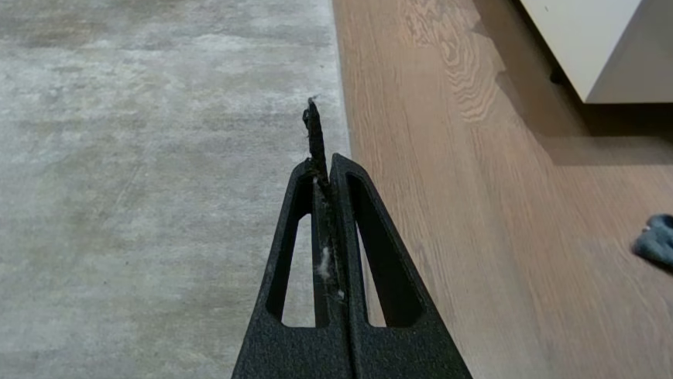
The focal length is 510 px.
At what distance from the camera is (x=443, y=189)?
105.1cm

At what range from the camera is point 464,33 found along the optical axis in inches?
57.10

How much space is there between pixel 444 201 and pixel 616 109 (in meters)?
0.557

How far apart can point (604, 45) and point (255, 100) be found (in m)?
0.729

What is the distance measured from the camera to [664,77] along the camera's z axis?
3.457 feet

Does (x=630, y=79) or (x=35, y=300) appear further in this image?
(x=630, y=79)

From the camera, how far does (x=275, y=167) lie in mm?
1052

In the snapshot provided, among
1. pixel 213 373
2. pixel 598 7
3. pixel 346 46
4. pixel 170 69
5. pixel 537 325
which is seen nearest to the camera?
pixel 213 373

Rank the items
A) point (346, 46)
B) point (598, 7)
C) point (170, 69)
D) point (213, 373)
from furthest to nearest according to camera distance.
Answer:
point (346, 46), point (170, 69), point (598, 7), point (213, 373)

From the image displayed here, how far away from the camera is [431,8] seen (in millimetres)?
1530

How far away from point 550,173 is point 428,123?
0.908 ft

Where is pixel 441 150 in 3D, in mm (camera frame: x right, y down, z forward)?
(226, -82, 1128)

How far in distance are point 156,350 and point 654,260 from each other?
897 mm

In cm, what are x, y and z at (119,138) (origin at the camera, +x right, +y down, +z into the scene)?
(-48.5, -11.3, 107.5)

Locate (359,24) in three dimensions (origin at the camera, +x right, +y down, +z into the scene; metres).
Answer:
(0.061, -0.466, 1.447)

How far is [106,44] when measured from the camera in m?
1.305

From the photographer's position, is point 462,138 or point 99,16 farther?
point 99,16

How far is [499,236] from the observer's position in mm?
979

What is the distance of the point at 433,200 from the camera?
3.379ft

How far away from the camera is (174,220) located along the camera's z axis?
94.1 centimetres

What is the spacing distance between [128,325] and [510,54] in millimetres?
1166

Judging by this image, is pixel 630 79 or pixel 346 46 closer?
pixel 630 79

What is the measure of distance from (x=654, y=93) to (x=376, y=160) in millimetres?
573
